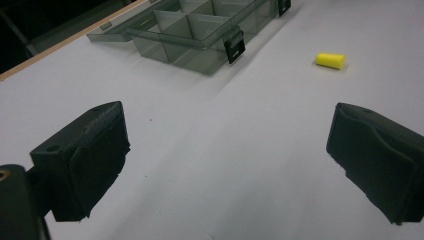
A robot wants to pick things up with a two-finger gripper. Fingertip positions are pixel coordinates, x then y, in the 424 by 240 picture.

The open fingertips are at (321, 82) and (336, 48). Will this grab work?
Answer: Yes

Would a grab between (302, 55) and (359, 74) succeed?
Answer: Yes

